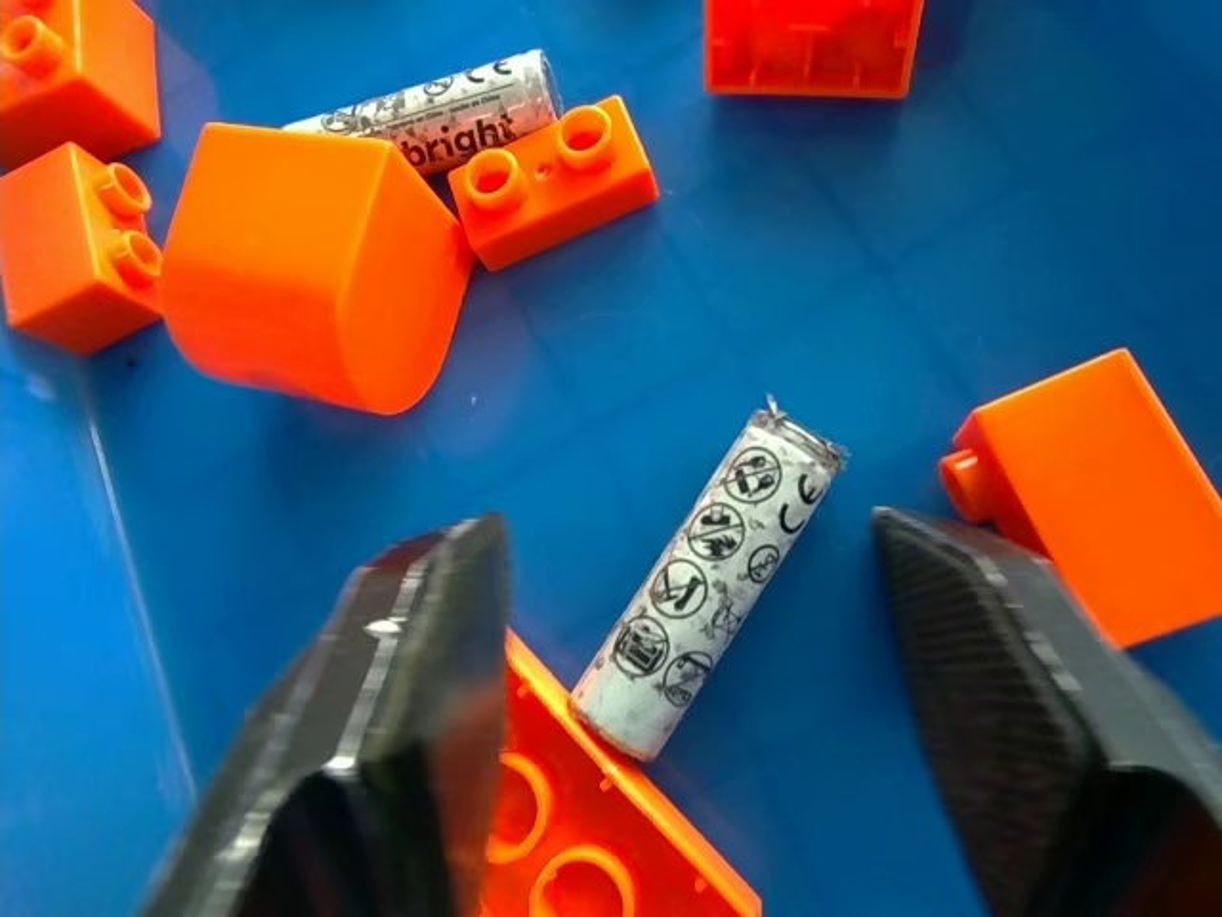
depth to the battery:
96 mm
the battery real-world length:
47 mm
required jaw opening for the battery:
14 mm
